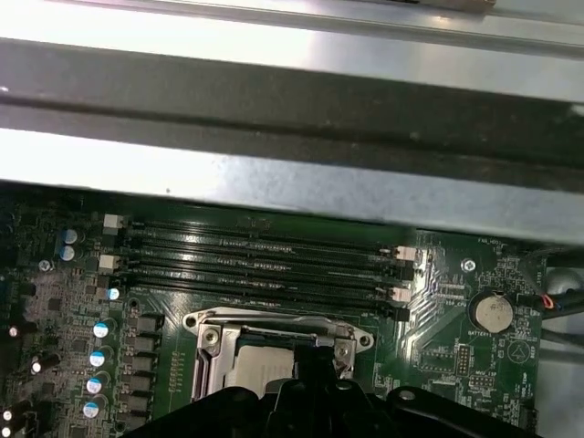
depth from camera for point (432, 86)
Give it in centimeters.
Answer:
Around 4.7 centimeters.
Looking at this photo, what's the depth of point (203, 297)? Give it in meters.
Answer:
0.194 meters or so.
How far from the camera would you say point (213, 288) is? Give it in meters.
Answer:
About 0.194 meters.
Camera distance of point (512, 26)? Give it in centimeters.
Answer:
22.4 centimeters.
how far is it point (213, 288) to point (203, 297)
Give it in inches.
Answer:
It comes to 0.3 inches.
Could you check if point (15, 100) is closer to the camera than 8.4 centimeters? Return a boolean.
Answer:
True
